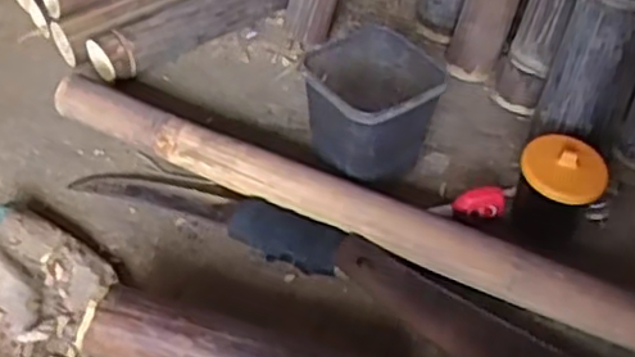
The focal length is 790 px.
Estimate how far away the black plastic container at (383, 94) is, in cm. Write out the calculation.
Edge pixels: (374, 24), (374, 182)
Actual span ≈ 16.1 cm
Apparent span = 182 - 24 = 158 px
Depth = focal length · actual span / apparent span = 790 · 16.1 / 158 = 80.5 cm
